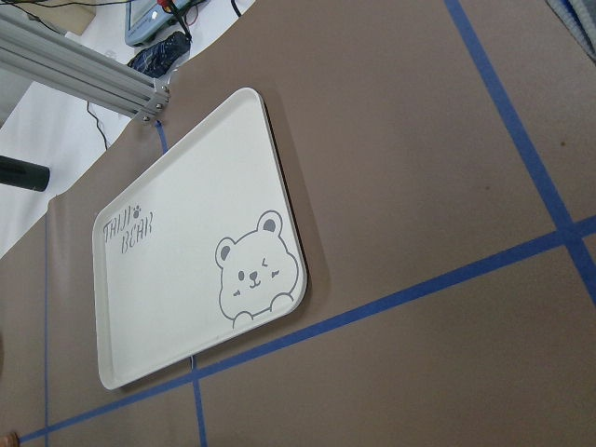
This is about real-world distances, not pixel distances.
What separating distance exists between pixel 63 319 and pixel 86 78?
1.322 feet

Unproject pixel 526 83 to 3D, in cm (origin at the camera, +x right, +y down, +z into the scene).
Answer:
(16.2, -9.9, 30.6)

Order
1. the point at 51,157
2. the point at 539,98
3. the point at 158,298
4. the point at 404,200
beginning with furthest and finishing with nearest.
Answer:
the point at 51,157 → the point at 158,298 → the point at 404,200 → the point at 539,98

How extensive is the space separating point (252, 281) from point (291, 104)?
0.622ft

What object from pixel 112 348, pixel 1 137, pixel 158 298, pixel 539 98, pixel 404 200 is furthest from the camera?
pixel 1 137

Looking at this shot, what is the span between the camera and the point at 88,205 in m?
0.72

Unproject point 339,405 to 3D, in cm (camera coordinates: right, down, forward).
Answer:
(3.4, 15.3, 35.9)

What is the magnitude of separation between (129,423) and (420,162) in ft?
1.57

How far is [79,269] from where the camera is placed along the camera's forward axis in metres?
0.71

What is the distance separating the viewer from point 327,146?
1.357 feet

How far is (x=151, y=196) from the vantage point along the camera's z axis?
59.8cm

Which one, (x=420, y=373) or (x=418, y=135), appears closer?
(x=420, y=373)

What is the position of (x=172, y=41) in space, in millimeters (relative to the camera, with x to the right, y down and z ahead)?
(-230, -330, 785)

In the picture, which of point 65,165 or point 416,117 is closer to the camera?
point 416,117

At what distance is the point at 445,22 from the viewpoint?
13.99 inches

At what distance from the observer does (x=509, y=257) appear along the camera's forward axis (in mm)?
295

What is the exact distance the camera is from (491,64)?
325mm

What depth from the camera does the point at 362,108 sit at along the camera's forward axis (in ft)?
1.29

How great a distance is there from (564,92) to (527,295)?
5.47 inches

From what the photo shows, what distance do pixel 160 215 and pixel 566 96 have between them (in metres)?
0.47

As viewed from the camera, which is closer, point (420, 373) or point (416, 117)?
point (420, 373)

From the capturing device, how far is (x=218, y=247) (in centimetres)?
48.8

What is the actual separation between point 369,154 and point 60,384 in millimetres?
622
